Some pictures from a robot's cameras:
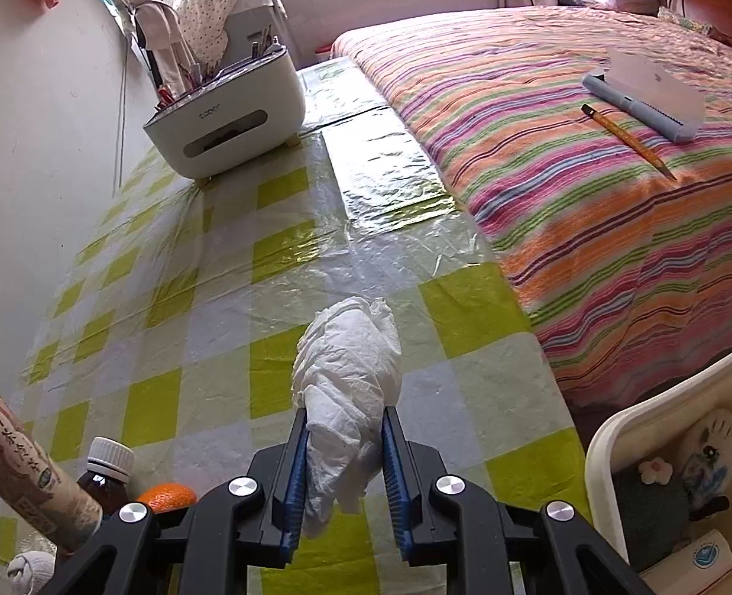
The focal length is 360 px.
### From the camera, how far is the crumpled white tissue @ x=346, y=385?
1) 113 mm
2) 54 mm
1

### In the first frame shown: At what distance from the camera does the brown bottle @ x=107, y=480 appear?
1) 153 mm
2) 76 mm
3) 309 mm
1

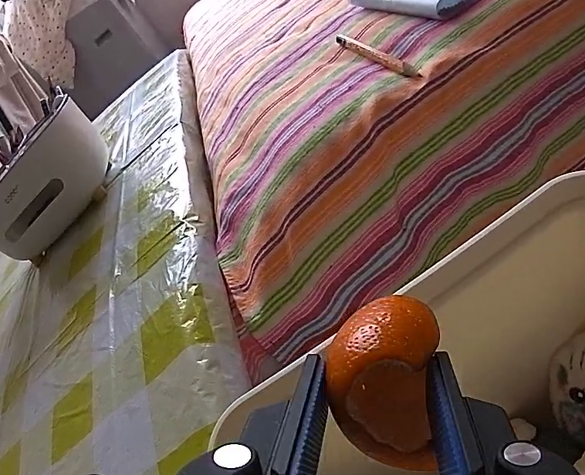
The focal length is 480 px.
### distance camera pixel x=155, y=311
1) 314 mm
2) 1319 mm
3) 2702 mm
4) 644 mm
1

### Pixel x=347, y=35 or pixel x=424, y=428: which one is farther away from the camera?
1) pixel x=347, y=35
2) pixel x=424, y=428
1

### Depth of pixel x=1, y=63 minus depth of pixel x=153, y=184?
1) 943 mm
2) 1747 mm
1

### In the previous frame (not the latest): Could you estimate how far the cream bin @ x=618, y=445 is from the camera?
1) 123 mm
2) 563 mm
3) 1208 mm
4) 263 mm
1

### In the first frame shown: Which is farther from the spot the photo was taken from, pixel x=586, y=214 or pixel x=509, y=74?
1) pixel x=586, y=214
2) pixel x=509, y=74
2

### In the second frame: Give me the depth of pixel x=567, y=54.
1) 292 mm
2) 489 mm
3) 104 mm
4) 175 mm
1

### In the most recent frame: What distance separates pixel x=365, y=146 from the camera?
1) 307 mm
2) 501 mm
1

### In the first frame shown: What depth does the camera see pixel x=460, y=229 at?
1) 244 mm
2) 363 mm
1

